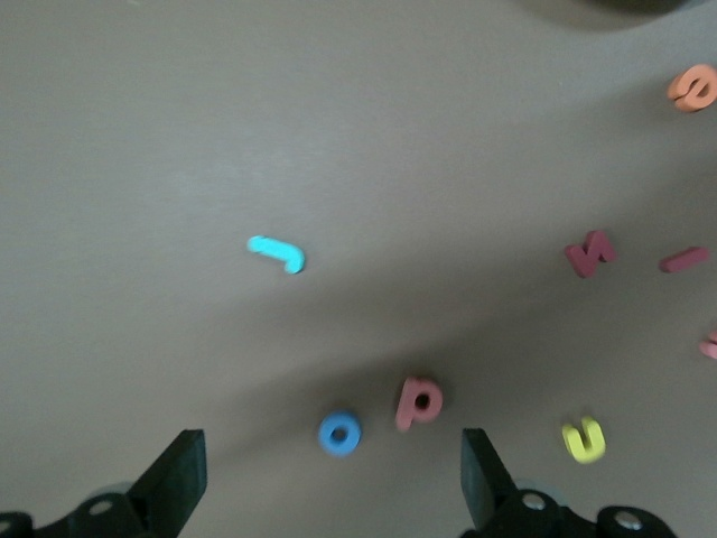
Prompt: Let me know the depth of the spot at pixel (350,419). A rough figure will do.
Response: Around 27 centimeters.

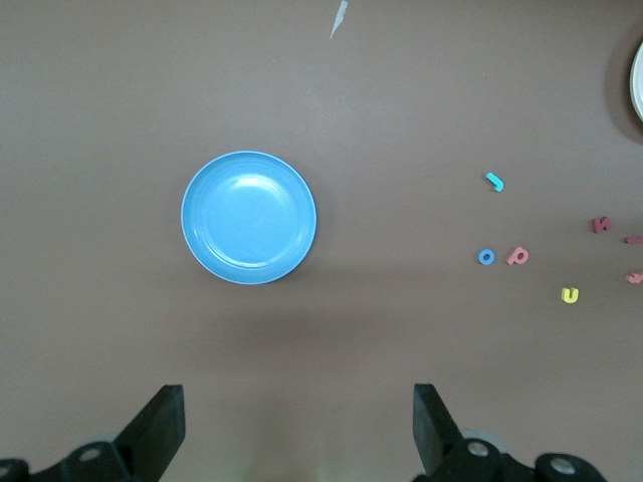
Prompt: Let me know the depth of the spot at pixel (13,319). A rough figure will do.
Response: Around 61 centimeters.

